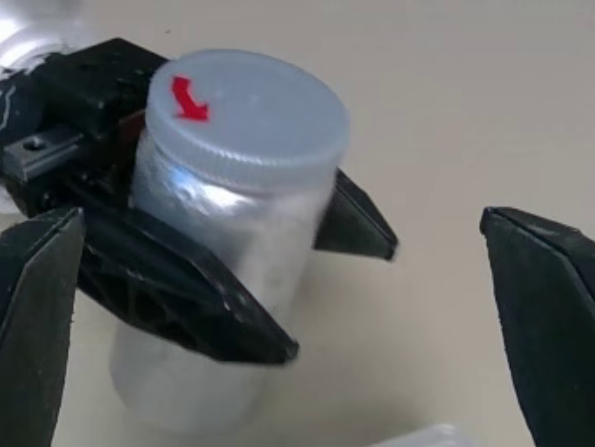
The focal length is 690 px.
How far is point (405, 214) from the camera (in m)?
0.372
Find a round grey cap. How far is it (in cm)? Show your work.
Pixel: (235, 114)
Opposite edges: (147, 100), (346, 139)
Size in pixels = √((346 − 147)² + (139 − 100)²) = 203 px
Physical size ≈ 5.1 cm
Depth = focal length × physical size / size in pixels = 690 × 5.1 / 203 = 17.3 cm
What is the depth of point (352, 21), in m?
0.575
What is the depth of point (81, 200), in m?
0.186
